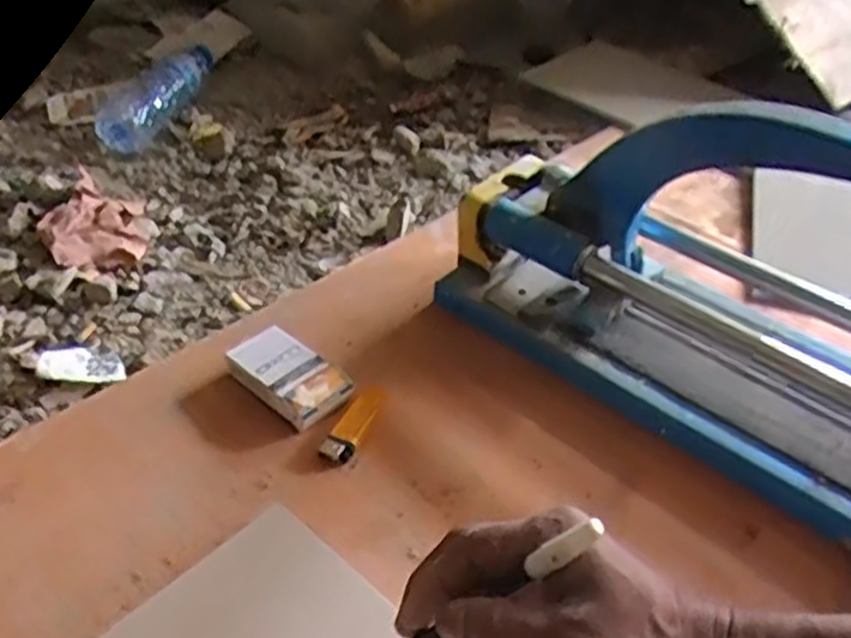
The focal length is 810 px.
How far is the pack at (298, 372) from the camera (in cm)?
64.4
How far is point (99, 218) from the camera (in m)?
0.847
